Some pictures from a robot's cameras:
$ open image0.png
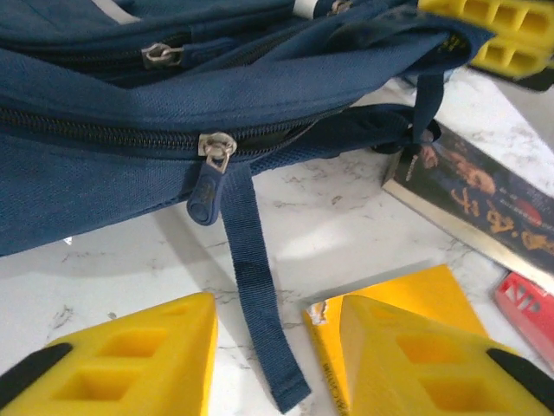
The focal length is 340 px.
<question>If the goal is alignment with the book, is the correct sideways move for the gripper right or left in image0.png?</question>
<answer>Right</answer>
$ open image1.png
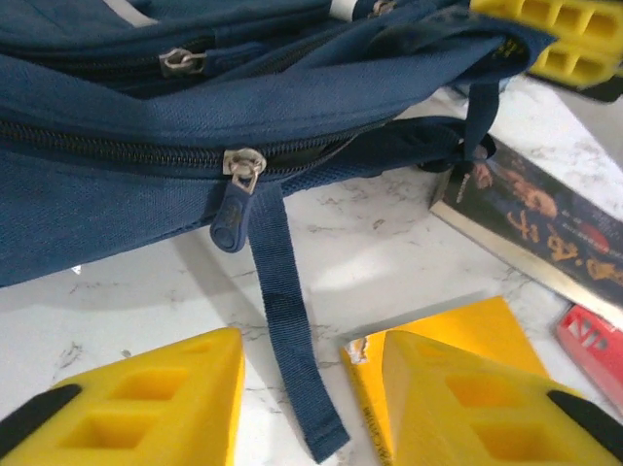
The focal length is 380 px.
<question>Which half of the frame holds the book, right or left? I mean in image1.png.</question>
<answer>Right</answer>
